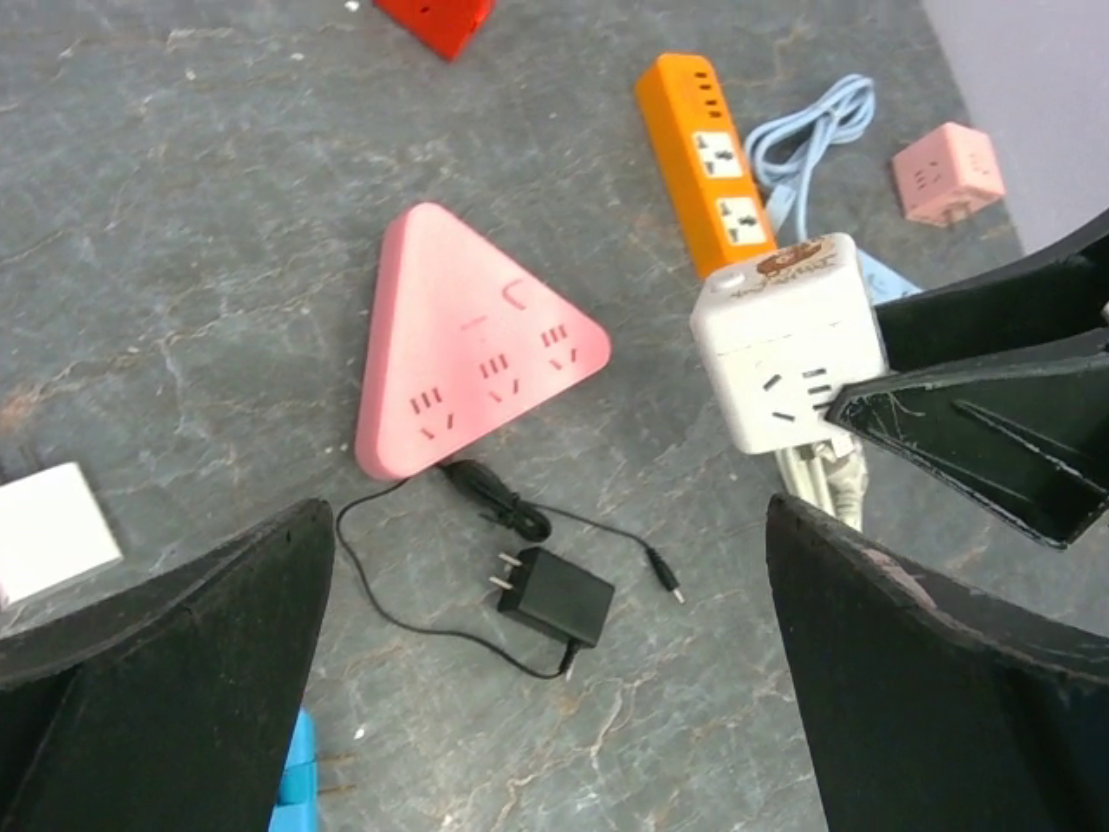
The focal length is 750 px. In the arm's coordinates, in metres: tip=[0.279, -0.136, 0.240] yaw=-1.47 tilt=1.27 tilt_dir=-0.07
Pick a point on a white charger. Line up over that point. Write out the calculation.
White charger: pixel (37, 529)
Spot straight below the gripper: (321, 611)
Offset right in the picture: about -0.111 m
Offset up in the picture: about 0.023 m
Picture right, in the arm's axes = (cos(yaw), sin(yaw)) = (cos(-1.47), sin(-1.47)) = (0.101, -0.995)
Picture up, in the arm's axes = (-sin(yaw), cos(yaw)) = (0.995, 0.101)
Move = offset right * picture right + offset up * picture up = -0.111 * (0.101, -0.995) + 0.023 * (0.995, 0.101) = (0.012, 0.113) m
Goal = tip + move = (0.279, -0.136) + (0.012, 0.113) = (0.291, -0.023) m
Length of the move = sqrt(0.012^2 + 0.113^2) = 0.114 m
Lined up to begin with (within 0.02 m)? 0.114 >= 0.02, so no
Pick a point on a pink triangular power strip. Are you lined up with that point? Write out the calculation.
Pink triangular power strip: pixel (486, 342)
Spot straight below the gripper: (321, 611)
Offset right in the picture: about 0.062 m
Offset up in the picture: about 0.130 m
Picture right, in the arm's axes = (cos(yaw), sin(yaw)) = (cos(-1.47), sin(-1.47)) = (0.101, -0.995)
Picture up, in the arm's axes = (-sin(yaw), cos(yaw)) = (0.995, 0.101)
Move = offset right * picture right + offset up * picture up = 0.062 * (0.101, -0.995) + 0.130 * (0.995, 0.101) = (0.136, -0.049) m
Goal = tip + move = (0.279, -0.136) + (0.136, -0.049) = (0.415, -0.185) m
Length of the move = sqrt(0.136^2 + (-0.049)^2) = 0.145 m
Lined up (within 0.02 m)? 0.145 >= 0.02, so no
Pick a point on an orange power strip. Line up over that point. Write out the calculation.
Orange power strip: pixel (680, 94)
Spot straight below the gripper: (321, 611)
Offset right in the picture: about 0.199 m
Offset up in the picture: about 0.345 m
Picture right, in the arm's axes = (cos(yaw), sin(yaw)) = (cos(-1.47), sin(-1.47)) = (0.101, -0.995)
Picture up, in the arm's axes = (-sin(yaw), cos(yaw)) = (0.995, 0.101)
Move = offset right * picture right + offset up * picture up = 0.199 * (0.101, -0.995) + 0.345 * (0.995, 0.101) = (0.363, -0.163) m
Goal = tip + move = (0.279, -0.136) + (0.363, -0.163) = (0.642, -0.299) m
Length of the move = sqrt(0.363^2 + (-0.163)^2) = 0.398 m
Lined up to begin with (within 0.02 m)? 0.398 >= 0.02, so no
